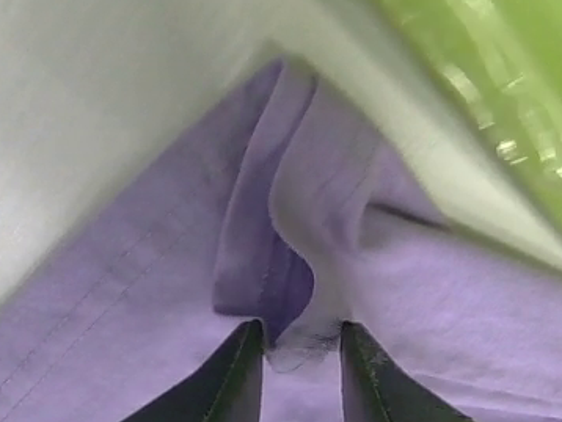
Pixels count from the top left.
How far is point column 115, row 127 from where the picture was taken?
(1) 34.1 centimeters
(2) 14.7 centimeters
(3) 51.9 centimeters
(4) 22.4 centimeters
2

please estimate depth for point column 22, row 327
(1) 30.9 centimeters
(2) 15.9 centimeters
2

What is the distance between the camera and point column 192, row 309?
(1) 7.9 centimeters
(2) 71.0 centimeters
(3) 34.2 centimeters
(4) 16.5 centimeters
4

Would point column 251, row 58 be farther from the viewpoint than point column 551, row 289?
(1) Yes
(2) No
2

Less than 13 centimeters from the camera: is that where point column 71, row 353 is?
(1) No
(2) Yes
1

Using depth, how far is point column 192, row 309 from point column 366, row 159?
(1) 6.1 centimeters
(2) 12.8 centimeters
1

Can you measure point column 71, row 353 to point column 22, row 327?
1.4 centimeters

